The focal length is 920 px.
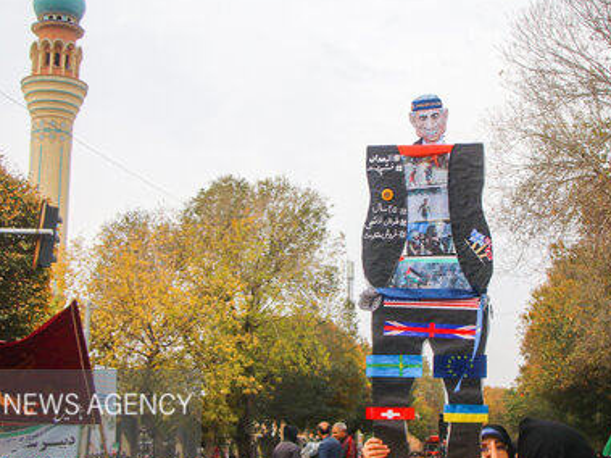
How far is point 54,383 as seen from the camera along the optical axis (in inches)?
418

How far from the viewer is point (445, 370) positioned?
10158 mm

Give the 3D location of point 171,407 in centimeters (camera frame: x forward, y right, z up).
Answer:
(3907, -563, -750)

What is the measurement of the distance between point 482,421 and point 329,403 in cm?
4003

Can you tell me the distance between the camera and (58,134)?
1904 inches

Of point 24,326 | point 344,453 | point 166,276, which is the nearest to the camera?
point 344,453

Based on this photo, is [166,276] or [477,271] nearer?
[477,271]

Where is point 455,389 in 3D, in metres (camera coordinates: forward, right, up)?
(10.09, 1.65, -1.77)

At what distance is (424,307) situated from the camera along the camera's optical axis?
10253 millimetres

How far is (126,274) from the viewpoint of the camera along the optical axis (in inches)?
1248

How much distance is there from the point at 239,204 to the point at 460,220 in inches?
1217

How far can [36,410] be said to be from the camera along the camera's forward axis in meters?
10.9

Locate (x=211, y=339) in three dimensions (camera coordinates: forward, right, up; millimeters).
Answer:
(33812, -3409, -4036)

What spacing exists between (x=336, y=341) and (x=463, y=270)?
120 ft

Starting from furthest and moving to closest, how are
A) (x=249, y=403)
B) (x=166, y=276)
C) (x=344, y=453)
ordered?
(x=249, y=403), (x=166, y=276), (x=344, y=453)

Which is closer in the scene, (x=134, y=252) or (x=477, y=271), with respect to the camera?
(x=477, y=271)

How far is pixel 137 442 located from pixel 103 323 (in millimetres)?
17493

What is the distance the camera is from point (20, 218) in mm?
27495

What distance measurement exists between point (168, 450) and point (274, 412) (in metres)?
11.8

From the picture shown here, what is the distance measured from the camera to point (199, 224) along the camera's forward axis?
131 ft

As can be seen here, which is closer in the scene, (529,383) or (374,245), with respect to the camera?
(374,245)

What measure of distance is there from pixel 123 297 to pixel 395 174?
860 inches

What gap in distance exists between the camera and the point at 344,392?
5025cm
